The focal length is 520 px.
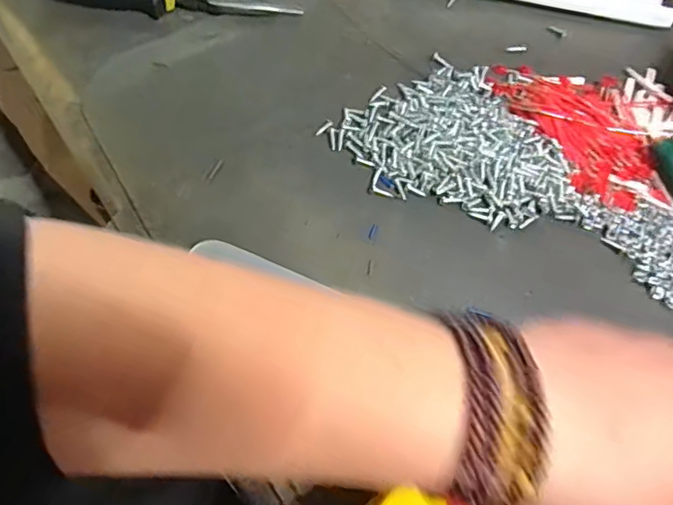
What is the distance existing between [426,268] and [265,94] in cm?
15.6

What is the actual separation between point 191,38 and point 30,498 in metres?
0.29

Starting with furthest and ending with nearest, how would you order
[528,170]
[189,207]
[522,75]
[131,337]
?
[522,75] > [528,170] > [189,207] > [131,337]

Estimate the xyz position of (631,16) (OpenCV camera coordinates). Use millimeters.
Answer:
(219, -179, 407)

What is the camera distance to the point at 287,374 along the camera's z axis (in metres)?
0.15

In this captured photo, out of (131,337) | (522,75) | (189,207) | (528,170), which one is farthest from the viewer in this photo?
(522,75)

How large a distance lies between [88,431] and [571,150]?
31.6cm

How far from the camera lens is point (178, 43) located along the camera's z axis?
0.35 m

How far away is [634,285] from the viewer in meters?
0.32

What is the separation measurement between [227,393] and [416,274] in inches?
6.94

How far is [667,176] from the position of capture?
340 millimetres

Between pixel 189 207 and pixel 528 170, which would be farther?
pixel 528 170

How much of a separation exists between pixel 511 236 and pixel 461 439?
0.640 ft

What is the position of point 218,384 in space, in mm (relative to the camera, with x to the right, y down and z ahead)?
(-33, 37, 144)

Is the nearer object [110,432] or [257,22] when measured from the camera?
[110,432]

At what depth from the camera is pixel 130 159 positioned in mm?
309

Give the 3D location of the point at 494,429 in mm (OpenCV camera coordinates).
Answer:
(42, 48, 150)

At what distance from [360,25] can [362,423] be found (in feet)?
1.03

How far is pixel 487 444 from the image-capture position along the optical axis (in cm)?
14.8

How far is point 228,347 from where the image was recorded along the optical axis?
14.5 centimetres

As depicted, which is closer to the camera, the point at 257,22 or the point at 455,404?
the point at 455,404

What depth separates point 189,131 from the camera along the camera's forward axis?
0.32m

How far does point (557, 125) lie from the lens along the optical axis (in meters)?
0.35
